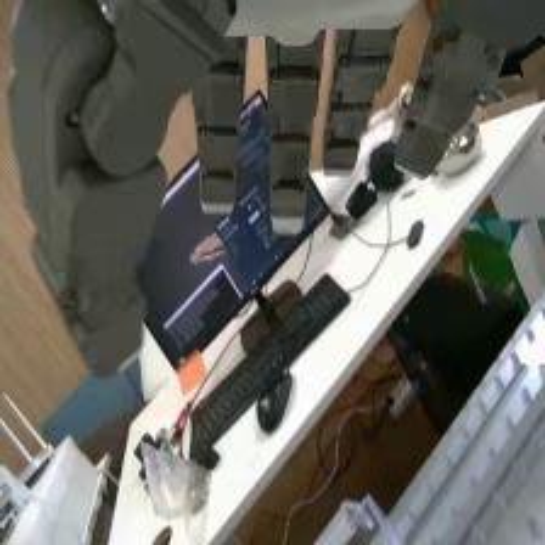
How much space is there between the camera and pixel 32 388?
222.1cm

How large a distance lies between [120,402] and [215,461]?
5.686 feet

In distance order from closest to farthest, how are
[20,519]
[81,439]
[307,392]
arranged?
1. [307,392]
2. [20,519]
3. [81,439]

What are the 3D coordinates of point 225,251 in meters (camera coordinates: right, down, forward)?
(-0.139, -0.040, 0.917)

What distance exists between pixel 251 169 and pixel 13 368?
7.250ft

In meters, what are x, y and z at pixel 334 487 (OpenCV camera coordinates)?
(0.256, 0.714, 1.450)

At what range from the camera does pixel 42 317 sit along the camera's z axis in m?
2.228

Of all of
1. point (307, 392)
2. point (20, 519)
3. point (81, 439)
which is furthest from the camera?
point (81, 439)

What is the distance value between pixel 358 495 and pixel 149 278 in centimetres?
105.9

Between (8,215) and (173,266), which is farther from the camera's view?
(8,215)

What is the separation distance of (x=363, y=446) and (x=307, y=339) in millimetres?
901

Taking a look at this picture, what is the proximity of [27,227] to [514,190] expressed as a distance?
8.575 feet

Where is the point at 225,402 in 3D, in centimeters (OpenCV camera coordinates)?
(-12.4, 24.3, 81.5)

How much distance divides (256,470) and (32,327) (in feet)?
7.412

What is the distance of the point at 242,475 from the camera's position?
0.632 meters

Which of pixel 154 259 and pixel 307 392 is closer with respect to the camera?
pixel 307 392

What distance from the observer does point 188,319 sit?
0.905m

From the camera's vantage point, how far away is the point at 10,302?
2177mm

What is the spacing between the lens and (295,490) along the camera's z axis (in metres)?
1.582

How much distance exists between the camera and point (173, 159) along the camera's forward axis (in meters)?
2.436

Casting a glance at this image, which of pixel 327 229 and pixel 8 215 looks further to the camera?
pixel 8 215

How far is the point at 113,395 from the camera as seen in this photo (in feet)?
7.102

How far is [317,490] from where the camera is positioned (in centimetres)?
150.2
